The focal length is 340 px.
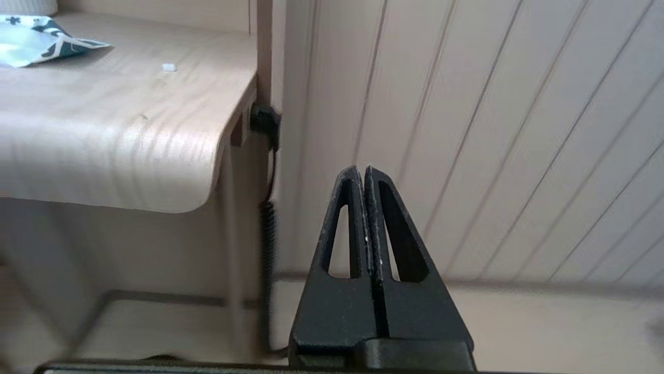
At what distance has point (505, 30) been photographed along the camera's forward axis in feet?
1.994

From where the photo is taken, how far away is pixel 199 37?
468mm

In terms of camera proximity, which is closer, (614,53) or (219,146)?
(219,146)

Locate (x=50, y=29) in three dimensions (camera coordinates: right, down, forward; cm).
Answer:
(-31.2, -17.5, 36.3)

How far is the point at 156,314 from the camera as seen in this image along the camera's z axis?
99.9cm

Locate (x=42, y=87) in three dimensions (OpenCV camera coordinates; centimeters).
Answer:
(-27.1, -9.4, 30.6)

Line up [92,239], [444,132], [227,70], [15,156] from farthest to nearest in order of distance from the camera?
1. [92,239]
2. [444,132]
3. [227,70]
4. [15,156]

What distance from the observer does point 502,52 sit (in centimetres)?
62.9

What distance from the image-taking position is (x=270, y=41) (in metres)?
0.378

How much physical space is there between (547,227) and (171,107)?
977 mm

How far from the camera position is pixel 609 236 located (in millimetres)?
935

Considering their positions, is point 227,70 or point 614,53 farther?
point 614,53

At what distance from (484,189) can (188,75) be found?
726 millimetres

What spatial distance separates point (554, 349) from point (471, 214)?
46.5cm

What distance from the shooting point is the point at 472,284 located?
1.078m

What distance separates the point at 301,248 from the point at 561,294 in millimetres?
856

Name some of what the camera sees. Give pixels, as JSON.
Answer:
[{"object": "black cable", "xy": [268, 236]}]

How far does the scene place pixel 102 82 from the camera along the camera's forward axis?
321 mm
